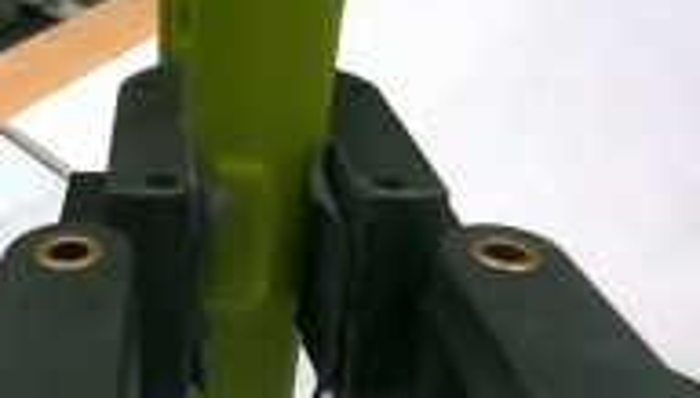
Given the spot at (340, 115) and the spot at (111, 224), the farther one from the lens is the spot at (340, 115).
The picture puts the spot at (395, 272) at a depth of 87 mm.
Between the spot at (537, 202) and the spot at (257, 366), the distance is 255 mm.
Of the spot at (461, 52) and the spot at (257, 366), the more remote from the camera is the spot at (461, 52).
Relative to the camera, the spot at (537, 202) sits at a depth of 345 mm.
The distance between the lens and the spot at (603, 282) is 311 mm.
